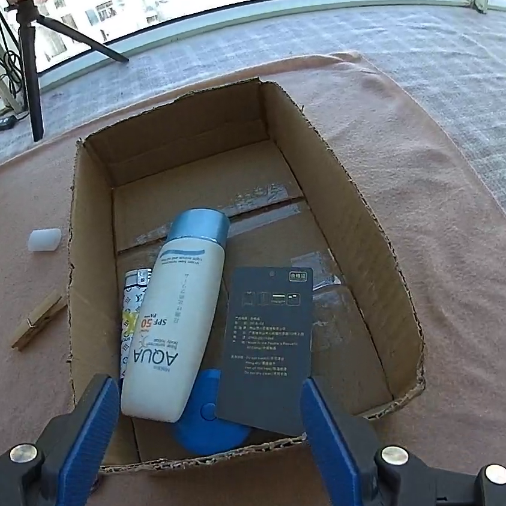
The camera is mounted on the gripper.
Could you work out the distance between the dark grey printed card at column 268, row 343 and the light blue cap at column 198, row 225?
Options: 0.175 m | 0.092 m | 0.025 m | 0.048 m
0.092 m
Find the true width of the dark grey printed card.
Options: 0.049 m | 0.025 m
0.049 m
